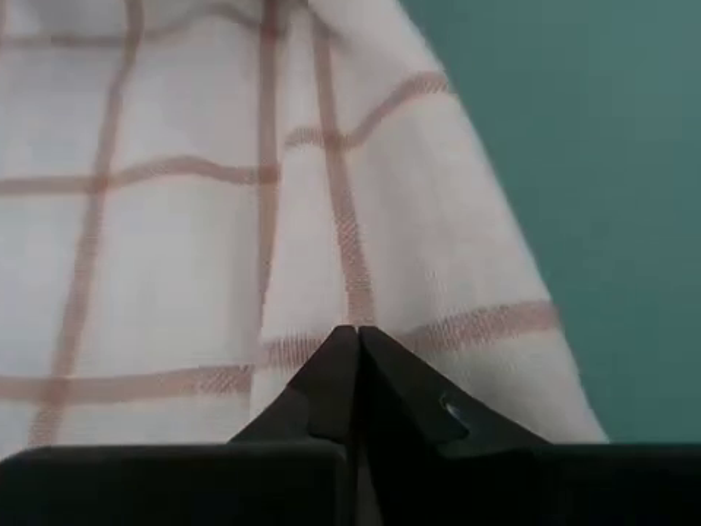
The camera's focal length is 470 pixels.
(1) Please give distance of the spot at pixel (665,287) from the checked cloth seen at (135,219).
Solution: 6.5 inches
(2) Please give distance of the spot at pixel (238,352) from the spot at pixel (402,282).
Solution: 1.8 inches
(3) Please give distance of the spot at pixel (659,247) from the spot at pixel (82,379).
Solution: 7.1 inches
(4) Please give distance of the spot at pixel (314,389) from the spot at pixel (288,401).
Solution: 0.2 inches
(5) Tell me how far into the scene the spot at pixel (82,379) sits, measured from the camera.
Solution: 4.8 inches
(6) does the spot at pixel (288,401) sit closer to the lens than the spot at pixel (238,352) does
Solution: Yes
